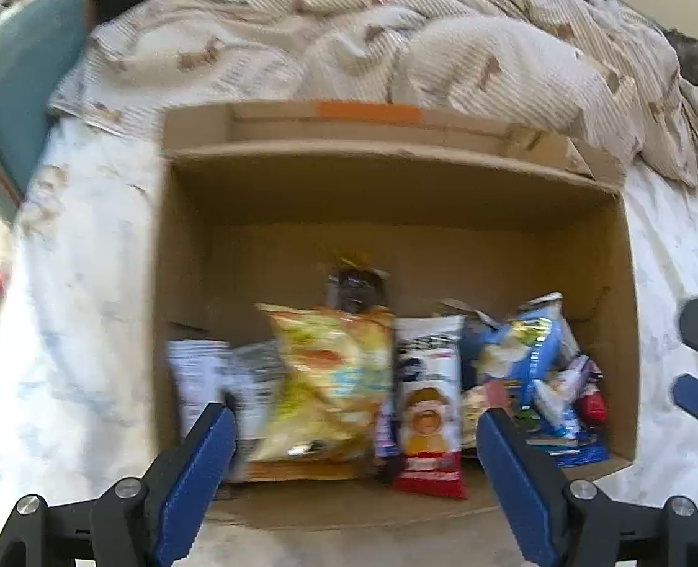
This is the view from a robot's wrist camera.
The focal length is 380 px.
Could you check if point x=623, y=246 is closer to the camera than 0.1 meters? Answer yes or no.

no

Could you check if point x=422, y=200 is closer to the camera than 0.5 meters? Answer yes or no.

yes

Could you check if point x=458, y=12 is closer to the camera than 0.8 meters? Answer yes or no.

yes

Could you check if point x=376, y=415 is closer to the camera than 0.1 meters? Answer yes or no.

no

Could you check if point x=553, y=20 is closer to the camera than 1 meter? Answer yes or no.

yes

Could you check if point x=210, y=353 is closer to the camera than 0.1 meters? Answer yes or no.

no

